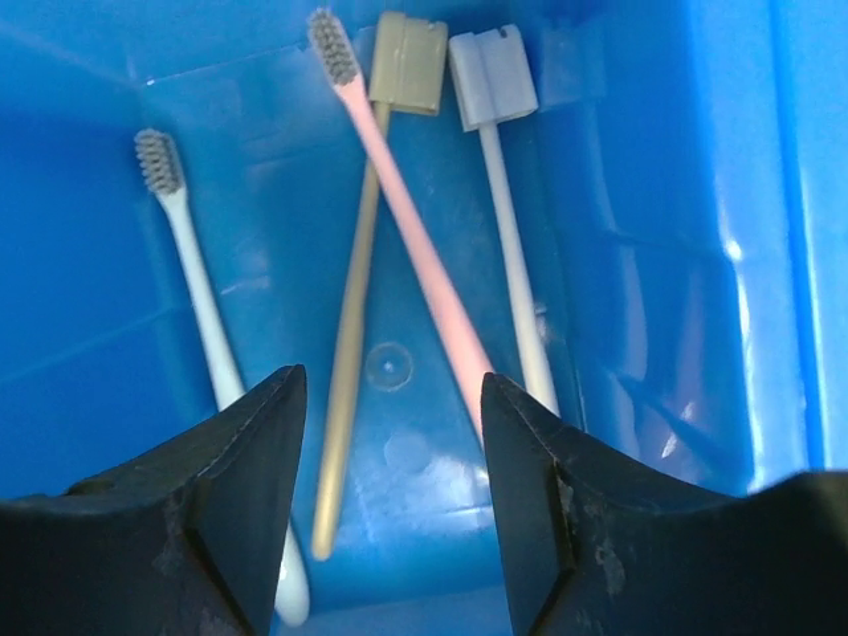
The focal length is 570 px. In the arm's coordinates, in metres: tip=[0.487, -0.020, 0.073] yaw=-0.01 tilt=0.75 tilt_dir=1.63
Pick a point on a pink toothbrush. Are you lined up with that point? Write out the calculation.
Pink toothbrush: pixel (329, 39)
Spot straight below the gripper: (402, 348)
Error right in the picture ≈ -0.019 m
Error up in the picture ≈ 0.094 m
Picture right, in the arm's axes = (cos(yaw), sin(yaw)) = (cos(-0.01), sin(-0.01)) = (1.000, -0.010)
Picture up, in the arm's axes = (-sin(yaw), cos(yaw)) = (0.010, 1.000)
Move = error right · picture right + error up · picture up = -0.019 · (1.000, -0.010) + 0.094 · (0.010, 1.000) = (-0.018, 0.094) m
New position = tip + move = (0.487, -0.020) + (-0.018, 0.094) = (0.469, 0.074) m
Length of the move = √((-0.018)² + 0.094²) = 0.096 m
Lined up (within 0.02 m)? 0.096 ≥ 0.02, so no
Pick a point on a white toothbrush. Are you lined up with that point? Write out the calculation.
White toothbrush: pixel (157, 153)
Spot straight below the gripper: (402, 348)
Error right in the picture ≈ -0.076 m
Error up in the picture ≈ 0.064 m
Picture right, in the arm's axes = (cos(yaw), sin(yaw)) = (cos(-0.01), sin(-0.01)) = (1.000, -0.010)
Picture up, in the arm's axes = (-sin(yaw), cos(yaw)) = (0.010, 1.000)
Move = error right · picture right + error up · picture up = -0.076 · (1.000, -0.010) + 0.064 · (0.010, 1.000) = (-0.075, 0.065) m
New position = tip + move = (0.487, -0.020) + (-0.075, 0.065) = (0.412, 0.045) m
Length of the move = √((-0.075)² + 0.065²) = 0.099 m
Lined up (within 0.02 m)? 0.099 ≥ 0.02, so no
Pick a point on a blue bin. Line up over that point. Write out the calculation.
Blue bin: pixel (20, 370)
Spot straight below the gripper: (402, 348)
Error right in the picture ≈ -0.074 m
Error up in the picture ≈ 0.010 m (as if seen from straight overhead; perspective puts the point's pixel below the landing spot)
Picture right, in the arm's axes = (cos(yaw), sin(yaw)) = (cos(-0.01), sin(-0.01)) = (1.000, -0.010)
Picture up, in the arm's axes = (-sin(yaw), cos(yaw)) = (0.010, 1.000)
Move = error right · picture right + error up · picture up = -0.074 · (1.000, -0.010) + 0.010 · (0.010, 1.000) = (-0.074, 0.011) m
New position = tip + move = (0.487, -0.020) + (-0.074, 0.011) = (0.413, -0.009) m
Length of the move = √((-0.074)² + 0.011²) = 0.075 m
Lined up already (within 0.02 m)? 0.075 ≥ 0.02, so no
